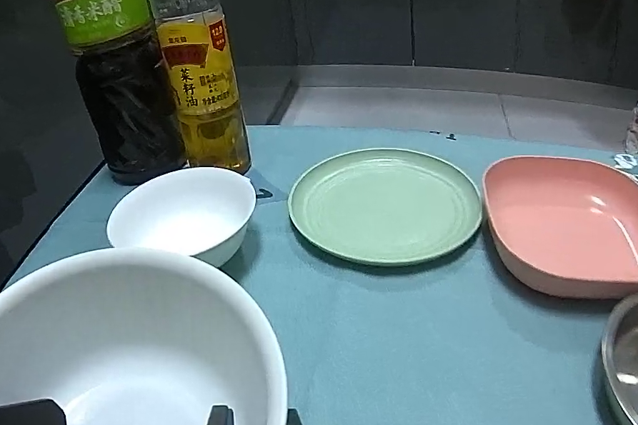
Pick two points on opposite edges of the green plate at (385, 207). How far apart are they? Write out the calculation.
Physical span ~ 15.1 cm
Opposite edges: (287, 208), (482, 208)
Span in the image = 482 - 287 = 195 px
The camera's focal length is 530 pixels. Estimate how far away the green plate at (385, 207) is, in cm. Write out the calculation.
Distance from the camera = focal length * physical span / span in the image = 530 * 15.1 / 195 = 41.0 cm
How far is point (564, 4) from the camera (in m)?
1.271
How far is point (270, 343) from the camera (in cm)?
13.6
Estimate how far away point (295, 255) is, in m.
0.381
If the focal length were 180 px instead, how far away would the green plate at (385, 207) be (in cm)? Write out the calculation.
Distance from the camera = focal length * physical span / span in the image = 180 * 15.1 / 195 = 13.9 cm
